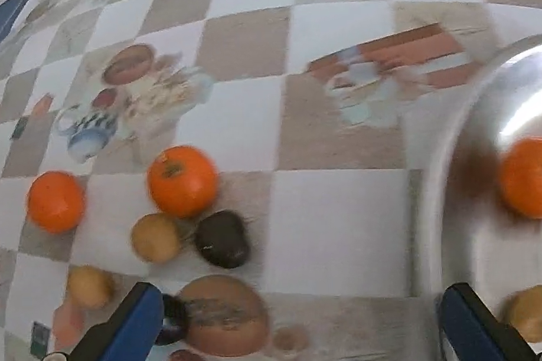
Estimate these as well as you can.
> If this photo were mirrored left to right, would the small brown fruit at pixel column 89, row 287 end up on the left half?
no
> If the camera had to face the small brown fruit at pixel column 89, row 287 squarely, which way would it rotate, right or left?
left
